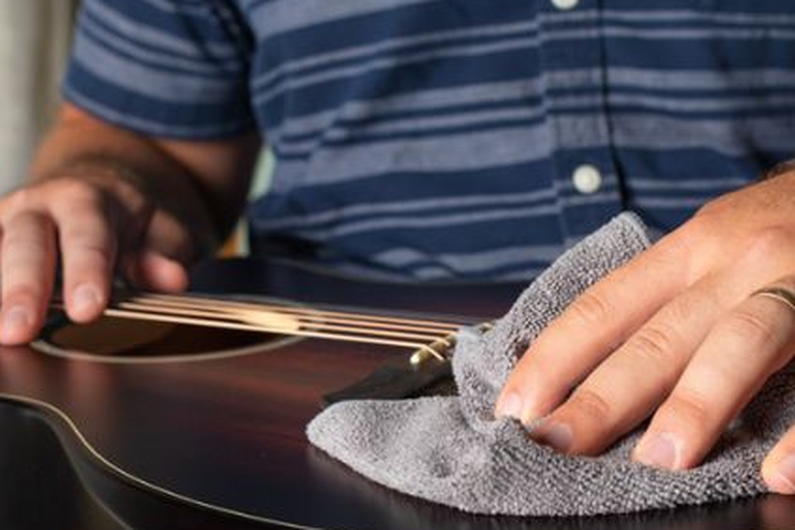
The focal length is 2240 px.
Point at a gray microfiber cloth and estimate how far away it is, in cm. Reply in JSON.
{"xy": [591, 483], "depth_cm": 71.8}
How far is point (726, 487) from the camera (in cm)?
72.4
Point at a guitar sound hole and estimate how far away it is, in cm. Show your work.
Pixel: (151, 341)
Edges: (38, 341), (290, 341)
Apparent size = 290 - 38 = 252 px
True size ≈ 10.8 cm
Depth = focal length × true size / apparent size = 2240 × 10.8 / 252 = 96.0 cm
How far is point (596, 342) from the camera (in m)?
0.776
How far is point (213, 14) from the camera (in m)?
1.237
